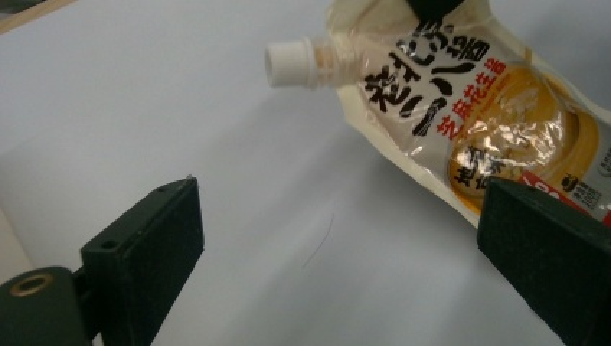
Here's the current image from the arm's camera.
If this picture were rotated 180 degrees, would the small packet seen at (x=461, y=105) end up to the left or right of the white cap seen at (x=291, y=68)?
Left

Suppose the white cap seen at (x=291, y=68) gets carried past the small packet seen at (x=461, y=105) to its far side. Would it go left or right across the image?
Right

